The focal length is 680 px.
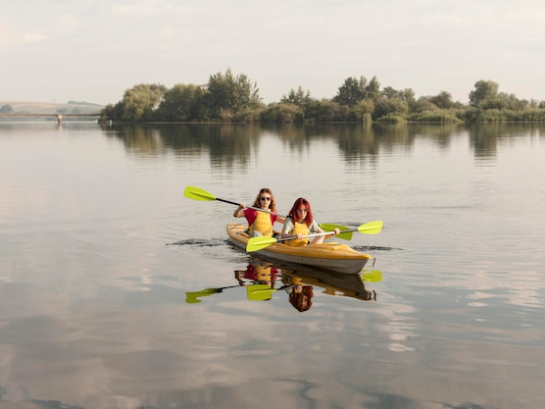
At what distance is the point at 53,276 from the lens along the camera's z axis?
486 inches

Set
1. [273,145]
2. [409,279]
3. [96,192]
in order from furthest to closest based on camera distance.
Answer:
[273,145] → [96,192] → [409,279]

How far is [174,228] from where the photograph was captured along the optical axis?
17.3 meters

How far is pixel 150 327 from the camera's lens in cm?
927

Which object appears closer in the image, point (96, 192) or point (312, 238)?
point (312, 238)

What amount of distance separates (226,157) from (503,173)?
1653 centimetres

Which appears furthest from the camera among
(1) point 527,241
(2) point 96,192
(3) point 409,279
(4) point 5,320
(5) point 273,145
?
(5) point 273,145

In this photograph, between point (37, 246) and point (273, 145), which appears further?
point (273, 145)

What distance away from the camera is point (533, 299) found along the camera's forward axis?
33.3ft

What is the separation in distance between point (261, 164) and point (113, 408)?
28.7 m

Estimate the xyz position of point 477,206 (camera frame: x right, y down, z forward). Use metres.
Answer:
(6.02, 0.06, 19.99)

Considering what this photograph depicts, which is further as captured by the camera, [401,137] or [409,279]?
[401,137]

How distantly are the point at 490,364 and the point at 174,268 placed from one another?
673 cm

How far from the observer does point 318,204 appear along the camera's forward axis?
838 inches

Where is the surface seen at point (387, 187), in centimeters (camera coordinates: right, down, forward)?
(412, -60, 2440)

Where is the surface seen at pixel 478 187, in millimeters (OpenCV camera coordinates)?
(7441, -601, 24589)

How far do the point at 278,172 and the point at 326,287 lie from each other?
20.4m

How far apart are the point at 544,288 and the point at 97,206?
46.4ft

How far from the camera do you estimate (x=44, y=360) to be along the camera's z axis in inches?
316

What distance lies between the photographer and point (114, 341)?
28.5ft

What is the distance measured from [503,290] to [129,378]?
613cm

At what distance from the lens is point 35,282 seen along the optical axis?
38.8ft

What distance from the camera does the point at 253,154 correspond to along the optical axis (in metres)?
42.5
